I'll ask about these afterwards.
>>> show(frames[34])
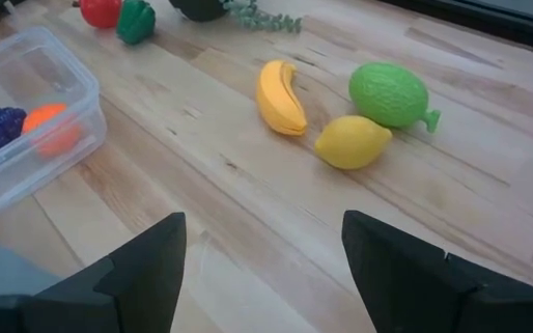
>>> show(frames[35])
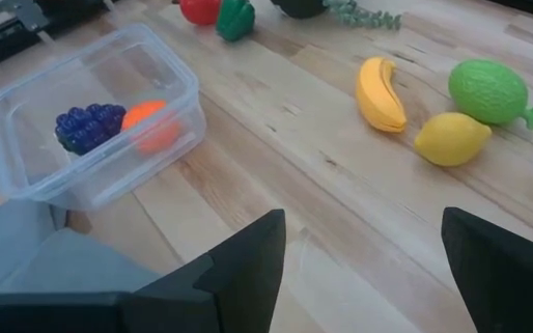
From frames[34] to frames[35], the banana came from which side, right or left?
left

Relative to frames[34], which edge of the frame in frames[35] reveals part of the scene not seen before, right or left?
left

